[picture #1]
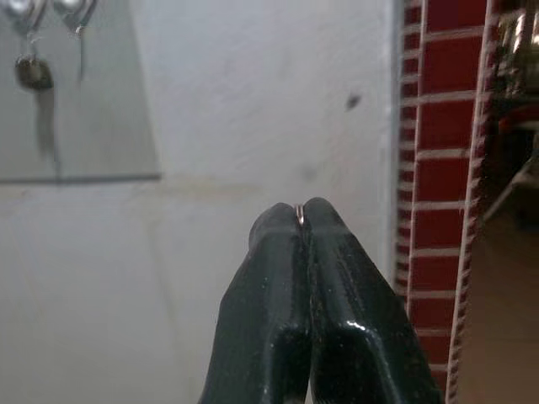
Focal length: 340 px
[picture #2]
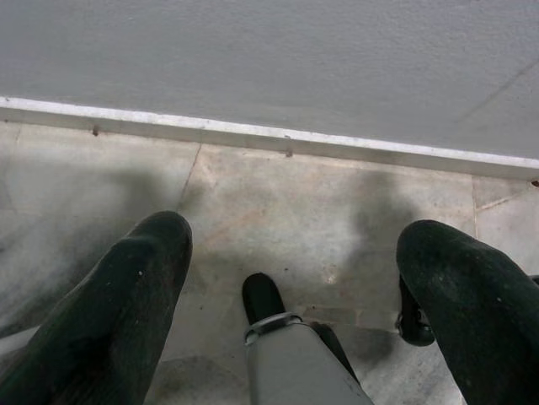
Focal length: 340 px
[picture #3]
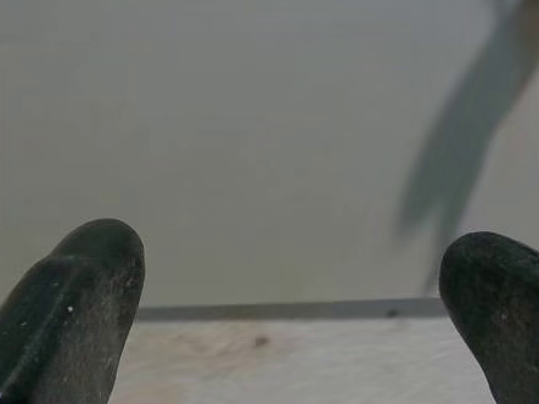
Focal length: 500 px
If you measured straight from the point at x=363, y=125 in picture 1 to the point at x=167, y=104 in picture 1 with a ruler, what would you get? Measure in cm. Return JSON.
{"result_cm": 21.6}

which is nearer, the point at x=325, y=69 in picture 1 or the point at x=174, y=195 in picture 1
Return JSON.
{"result": "point at x=325, y=69 in picture 1"}

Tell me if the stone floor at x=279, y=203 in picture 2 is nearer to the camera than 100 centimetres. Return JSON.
{"result": true}

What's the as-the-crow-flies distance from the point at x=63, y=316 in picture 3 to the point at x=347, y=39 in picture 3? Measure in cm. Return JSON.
{"result_cm": 11.9}

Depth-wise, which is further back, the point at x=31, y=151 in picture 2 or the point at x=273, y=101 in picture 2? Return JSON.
{"result": "point at x=31, y=151 in picture 2"}

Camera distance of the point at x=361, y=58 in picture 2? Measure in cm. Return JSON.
{"result_cm": 33.4}

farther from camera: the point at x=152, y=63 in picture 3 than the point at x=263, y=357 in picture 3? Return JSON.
{"result": false}

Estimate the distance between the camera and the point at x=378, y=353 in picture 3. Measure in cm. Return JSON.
{"result_cm": 20.7}

